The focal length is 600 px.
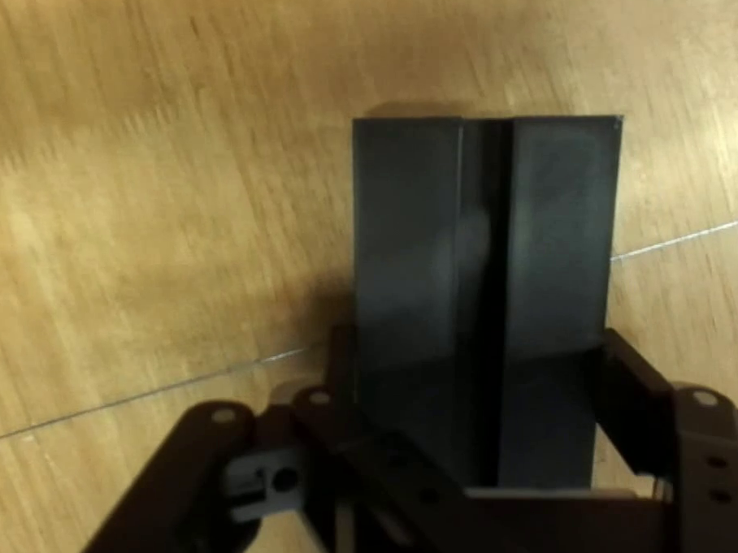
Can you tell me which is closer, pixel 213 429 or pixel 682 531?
pixel 682 531

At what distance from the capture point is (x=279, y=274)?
173 mm

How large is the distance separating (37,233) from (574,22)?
161mm

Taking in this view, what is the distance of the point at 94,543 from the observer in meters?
0.082

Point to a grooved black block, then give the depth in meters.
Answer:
(564, 224), 0.144 meters

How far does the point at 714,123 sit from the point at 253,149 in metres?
0.124

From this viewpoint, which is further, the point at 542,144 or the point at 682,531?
the point at 542,144

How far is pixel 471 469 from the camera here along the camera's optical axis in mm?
166

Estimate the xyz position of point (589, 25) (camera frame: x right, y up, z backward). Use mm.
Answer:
(57, 65, -156)

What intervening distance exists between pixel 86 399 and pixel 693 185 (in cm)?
18.7

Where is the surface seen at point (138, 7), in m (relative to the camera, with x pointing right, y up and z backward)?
(-0.063, 0.073, -0.162)

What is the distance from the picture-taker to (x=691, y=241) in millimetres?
164

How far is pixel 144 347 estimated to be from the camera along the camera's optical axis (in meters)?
0.180

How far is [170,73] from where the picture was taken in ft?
0.539

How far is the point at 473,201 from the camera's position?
0.152 m

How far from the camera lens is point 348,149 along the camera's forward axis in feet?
0.543

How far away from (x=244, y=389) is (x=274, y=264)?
0.131 feet

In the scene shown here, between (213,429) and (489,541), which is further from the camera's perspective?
(213,429)
